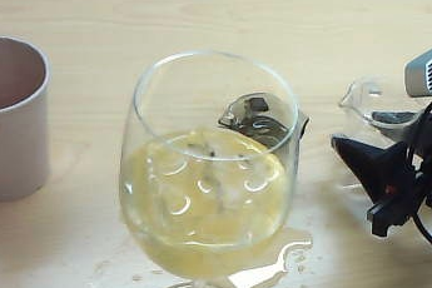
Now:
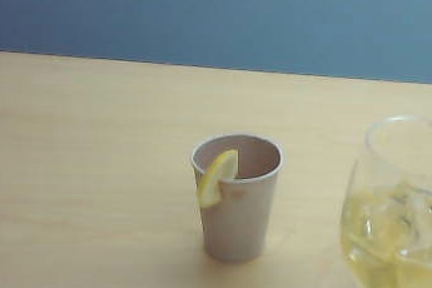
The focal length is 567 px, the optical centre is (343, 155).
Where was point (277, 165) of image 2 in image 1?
[43, 81]
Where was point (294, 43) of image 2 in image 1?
out of view
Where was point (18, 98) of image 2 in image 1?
out of view
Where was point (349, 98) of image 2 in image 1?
out of view
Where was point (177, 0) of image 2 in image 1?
out of view
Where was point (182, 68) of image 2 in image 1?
out of view
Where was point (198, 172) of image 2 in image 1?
out of view
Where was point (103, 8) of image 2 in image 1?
out of view
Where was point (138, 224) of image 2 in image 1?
out of view
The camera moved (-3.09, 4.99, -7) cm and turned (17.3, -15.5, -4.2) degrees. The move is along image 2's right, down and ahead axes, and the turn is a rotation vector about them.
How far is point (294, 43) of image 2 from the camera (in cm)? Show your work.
In image 1: out of view, so can't triangulate
Depth ≈ 189.4 cm
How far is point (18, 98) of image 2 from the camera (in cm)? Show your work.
In image 1: out of view, so can't triangulate
Depth ≈ 69.0 cm
